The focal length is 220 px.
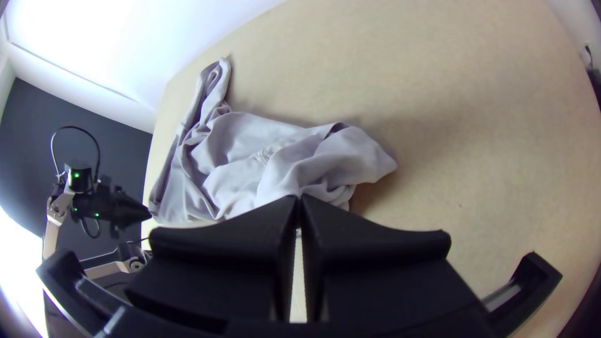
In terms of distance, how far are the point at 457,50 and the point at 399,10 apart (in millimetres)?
119

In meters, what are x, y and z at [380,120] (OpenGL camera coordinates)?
(0.097, 0.027, -0.246)

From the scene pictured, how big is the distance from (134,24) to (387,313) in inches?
31.69

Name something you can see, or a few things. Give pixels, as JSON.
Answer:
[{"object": "fabric", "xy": [326, 159]}]

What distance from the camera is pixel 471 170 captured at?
17.0 centimetres

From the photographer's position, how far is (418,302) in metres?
0.027

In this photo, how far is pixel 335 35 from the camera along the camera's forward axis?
32.2cm

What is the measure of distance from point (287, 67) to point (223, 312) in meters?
0.375

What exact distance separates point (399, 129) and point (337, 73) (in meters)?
0.126

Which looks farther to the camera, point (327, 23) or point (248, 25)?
point (248, 25)

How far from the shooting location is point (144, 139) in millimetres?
1475

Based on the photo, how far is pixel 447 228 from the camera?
0.555ft

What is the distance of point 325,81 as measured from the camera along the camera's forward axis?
0.308m

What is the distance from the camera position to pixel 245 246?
0.124ft

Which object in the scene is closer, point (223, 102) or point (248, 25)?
point (223, 102)

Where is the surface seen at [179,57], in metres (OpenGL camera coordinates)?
(-0.442, 0.316, -0.658)

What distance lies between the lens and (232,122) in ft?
1.076

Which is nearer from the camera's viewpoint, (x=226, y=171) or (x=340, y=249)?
(x=340, y=249)
